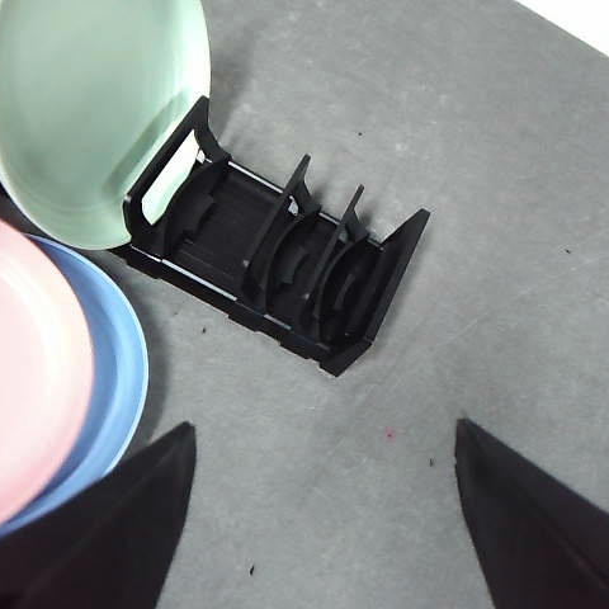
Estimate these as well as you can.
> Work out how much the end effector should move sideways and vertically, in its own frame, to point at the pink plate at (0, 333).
Left: 0.197 metres / down: 0.072 metres.
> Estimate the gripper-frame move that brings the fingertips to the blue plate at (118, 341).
Left: 0.137 metres / down: 0.090 metres / forward: 0.241 metres.
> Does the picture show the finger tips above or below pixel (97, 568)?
Above.
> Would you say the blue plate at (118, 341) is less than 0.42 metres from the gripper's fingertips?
Yes.
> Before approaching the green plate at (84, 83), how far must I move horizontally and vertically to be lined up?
Left: 0.147 metres / up: 0.070 metres.
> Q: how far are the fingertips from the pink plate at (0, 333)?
0.301 metres.
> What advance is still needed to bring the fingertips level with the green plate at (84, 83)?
0.271 metres.
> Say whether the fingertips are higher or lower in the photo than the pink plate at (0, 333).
Lower.
